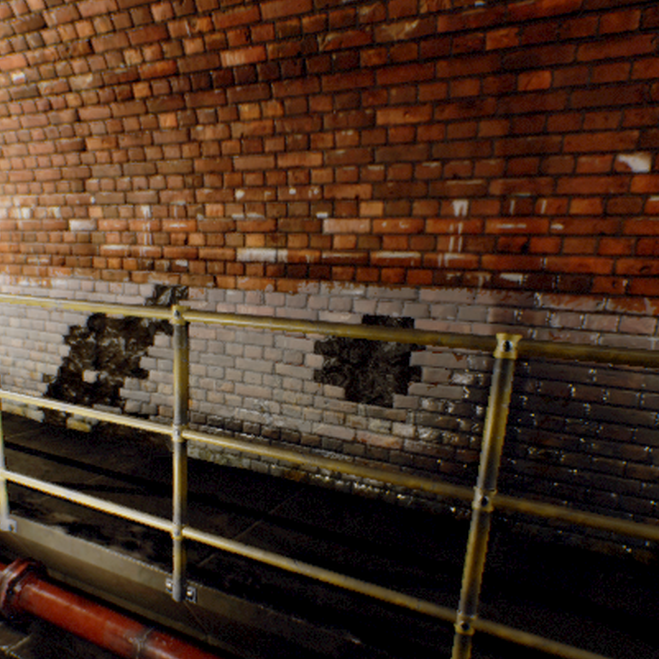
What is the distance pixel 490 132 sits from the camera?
2.92 metres

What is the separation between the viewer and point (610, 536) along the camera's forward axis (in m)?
2.85

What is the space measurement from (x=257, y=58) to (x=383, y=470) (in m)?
2.54

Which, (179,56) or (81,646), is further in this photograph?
(179,56)

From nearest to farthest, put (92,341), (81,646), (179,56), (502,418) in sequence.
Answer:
(502,418) < (81,646) < (179,56) < (92,341)

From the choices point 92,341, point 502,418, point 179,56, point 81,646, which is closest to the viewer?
point 502,418

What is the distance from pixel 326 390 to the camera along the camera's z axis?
3.42m

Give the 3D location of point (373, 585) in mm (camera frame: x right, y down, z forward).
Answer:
(166, 968, 1876)

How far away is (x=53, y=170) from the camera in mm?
4143

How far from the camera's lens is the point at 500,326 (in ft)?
9.88

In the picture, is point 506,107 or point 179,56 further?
point 179,56

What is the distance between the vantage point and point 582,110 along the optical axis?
108 inches

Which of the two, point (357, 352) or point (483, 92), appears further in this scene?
point (357, 352)

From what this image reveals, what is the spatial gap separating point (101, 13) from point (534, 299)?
122 inches

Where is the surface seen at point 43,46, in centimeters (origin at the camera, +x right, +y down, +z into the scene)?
(-195, -187, 373)

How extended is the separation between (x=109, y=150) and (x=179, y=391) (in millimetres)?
2497

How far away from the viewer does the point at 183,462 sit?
2181 millimetres

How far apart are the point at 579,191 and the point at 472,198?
50 cm

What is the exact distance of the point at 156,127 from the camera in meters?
3.67

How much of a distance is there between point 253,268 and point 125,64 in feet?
4.97

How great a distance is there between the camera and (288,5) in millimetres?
3051

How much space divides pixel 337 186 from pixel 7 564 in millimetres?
3090

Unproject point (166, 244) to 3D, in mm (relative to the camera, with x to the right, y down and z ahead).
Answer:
(-1186, -592, 3837)
